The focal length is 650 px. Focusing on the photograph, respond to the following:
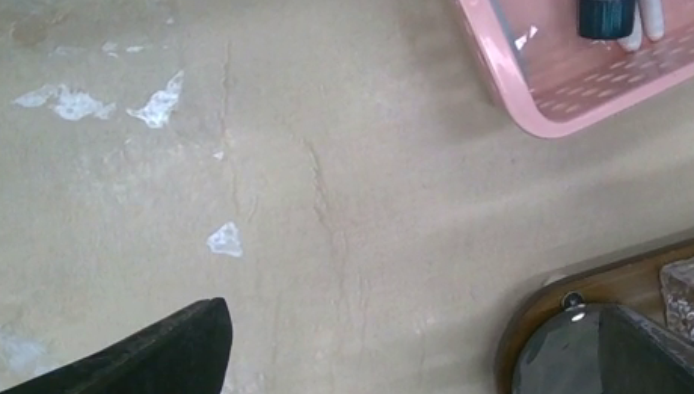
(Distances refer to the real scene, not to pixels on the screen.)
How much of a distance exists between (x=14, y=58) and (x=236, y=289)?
14.4 centimetres

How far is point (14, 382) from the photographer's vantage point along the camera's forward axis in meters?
0.34

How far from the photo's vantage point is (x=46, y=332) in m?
0.33

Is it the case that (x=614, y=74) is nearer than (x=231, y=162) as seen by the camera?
Yes

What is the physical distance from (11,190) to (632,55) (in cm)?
30.5

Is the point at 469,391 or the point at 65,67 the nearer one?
the point at 65,67

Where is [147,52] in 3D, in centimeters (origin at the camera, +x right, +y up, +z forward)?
(-9.0, 6.6, 31.7)

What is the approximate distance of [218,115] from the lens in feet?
1.05

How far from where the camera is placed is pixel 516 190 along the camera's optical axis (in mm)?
330

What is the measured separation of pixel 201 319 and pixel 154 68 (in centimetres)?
20.8

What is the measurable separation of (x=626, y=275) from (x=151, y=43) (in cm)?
25.5

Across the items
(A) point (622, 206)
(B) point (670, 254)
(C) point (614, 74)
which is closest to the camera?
(C) point (614, 74)

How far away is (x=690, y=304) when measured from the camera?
290 millimetres

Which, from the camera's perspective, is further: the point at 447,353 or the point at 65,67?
the point at 447,353

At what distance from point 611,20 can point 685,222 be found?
0.12 metres

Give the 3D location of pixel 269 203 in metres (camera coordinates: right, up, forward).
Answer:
(-0.036, -0.003, 0.328)

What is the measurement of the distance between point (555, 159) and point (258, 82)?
154 mm

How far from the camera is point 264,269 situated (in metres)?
0.33

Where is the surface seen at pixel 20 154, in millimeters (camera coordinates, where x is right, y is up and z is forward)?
(-147, 19, 322)

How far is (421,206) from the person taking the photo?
13.01 inches

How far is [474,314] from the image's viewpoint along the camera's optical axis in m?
0.34

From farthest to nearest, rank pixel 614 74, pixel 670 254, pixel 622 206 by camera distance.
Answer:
pixel 622 206 > pixel 670 254 > pixel 614 74

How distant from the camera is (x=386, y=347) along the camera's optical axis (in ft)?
1.12
